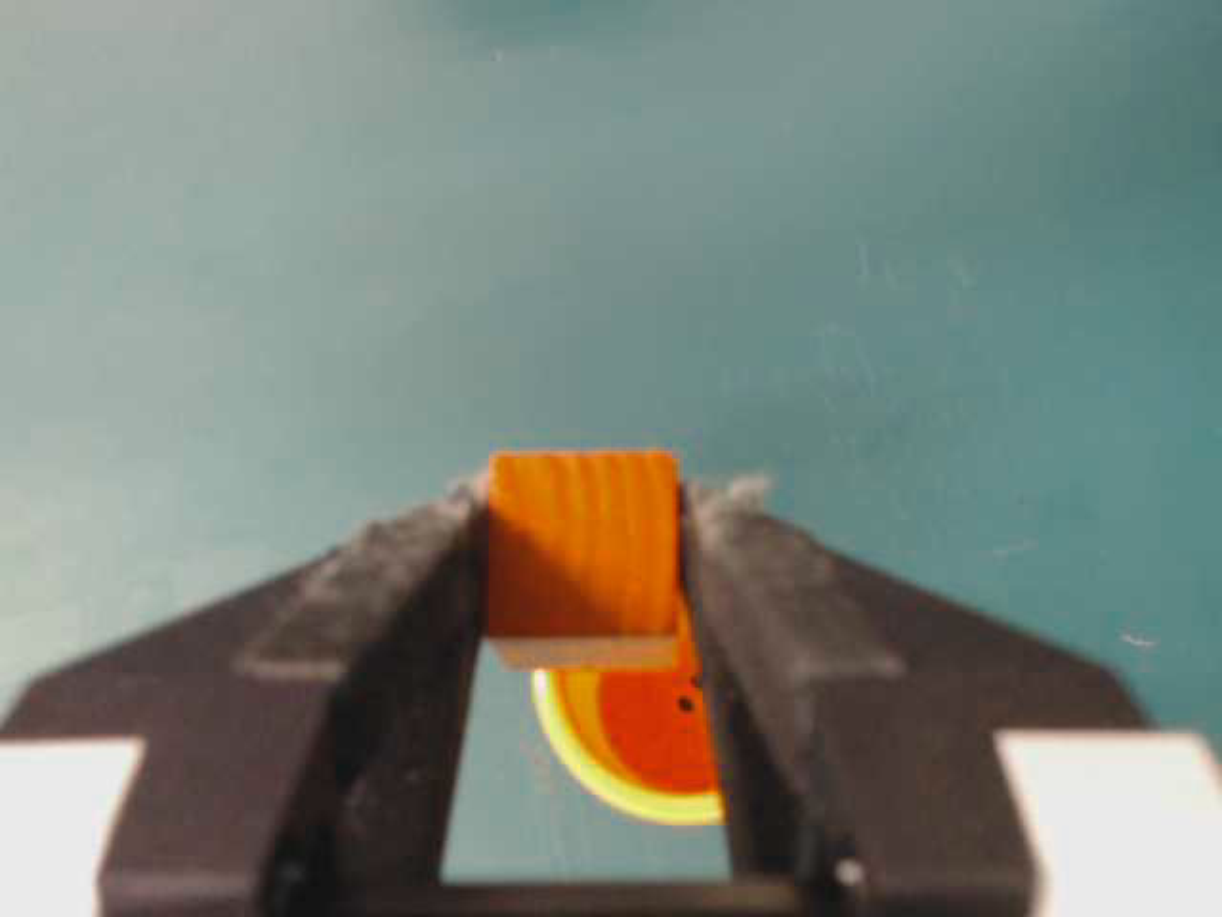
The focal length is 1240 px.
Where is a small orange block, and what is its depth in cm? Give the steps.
Location: (583, 524)
Edge pixels: (489, 559), (678, 559)
Apparent span = 678 − 489 = 189 px
Physical span ≈ 2.1 cm
Distance = focal length × physical span ÷ apparent span = 1240 × 2.1 ÷ 189 = 13.8 cm
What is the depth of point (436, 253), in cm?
31.1
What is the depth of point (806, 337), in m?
0.30
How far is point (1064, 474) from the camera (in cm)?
29.0
